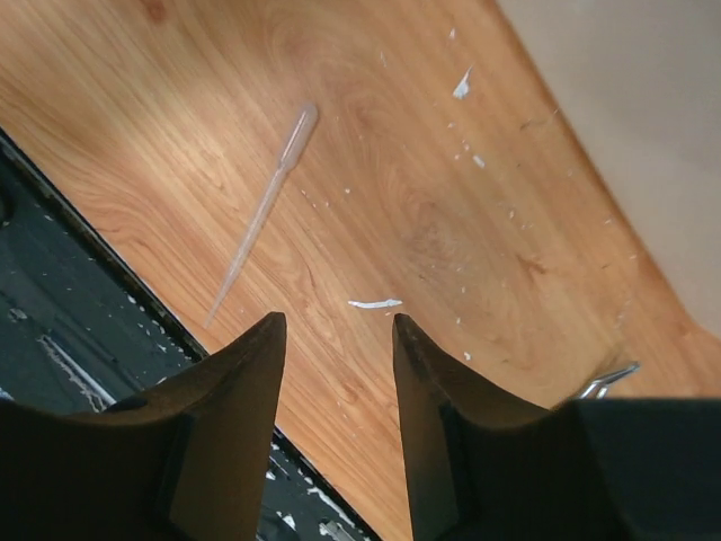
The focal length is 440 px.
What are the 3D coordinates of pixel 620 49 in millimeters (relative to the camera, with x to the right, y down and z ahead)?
(144, -120, 238)

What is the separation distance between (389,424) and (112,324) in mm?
199

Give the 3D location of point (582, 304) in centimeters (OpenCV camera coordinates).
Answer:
(14.5, 2.4, 28.0)

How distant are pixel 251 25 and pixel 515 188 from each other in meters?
0.175

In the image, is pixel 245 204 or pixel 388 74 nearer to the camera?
pixel 388 74

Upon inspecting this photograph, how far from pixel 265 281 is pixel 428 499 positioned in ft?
0.711

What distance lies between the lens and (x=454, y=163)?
256 mm

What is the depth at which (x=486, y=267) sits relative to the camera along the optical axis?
27.4 cm

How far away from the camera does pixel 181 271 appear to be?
10.87 inches

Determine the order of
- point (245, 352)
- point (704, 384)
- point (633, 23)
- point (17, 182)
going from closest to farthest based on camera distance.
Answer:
point (245, 352) → point (633, 23) → point (17, 182) → point (704, 384)

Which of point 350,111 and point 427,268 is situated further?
point 427,268

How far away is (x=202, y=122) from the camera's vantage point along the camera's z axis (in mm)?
251

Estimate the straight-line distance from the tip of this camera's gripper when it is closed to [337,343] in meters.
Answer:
0.144

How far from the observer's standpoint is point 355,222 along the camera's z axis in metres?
0.267

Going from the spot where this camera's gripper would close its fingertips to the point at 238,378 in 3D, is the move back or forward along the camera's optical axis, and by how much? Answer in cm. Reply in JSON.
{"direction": "back", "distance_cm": 5.9}

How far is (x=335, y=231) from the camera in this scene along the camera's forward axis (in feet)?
0.880

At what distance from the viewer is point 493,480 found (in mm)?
50

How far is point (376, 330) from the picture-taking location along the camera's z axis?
287 mm

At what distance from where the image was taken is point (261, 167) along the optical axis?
0.258m

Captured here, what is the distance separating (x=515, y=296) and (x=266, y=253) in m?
0.160

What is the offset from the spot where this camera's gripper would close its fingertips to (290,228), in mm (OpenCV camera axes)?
(-35, -43, 119)

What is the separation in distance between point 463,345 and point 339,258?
100 mm

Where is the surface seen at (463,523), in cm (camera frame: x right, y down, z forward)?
(1.5, 3.7, 6.2)

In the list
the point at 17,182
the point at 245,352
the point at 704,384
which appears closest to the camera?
the point at 245,352

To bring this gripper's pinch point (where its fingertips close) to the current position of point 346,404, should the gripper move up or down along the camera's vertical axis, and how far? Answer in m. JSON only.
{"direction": "down", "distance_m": 0.075}

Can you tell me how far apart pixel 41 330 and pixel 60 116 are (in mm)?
138

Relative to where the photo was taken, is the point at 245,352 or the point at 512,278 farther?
the point at 512,278
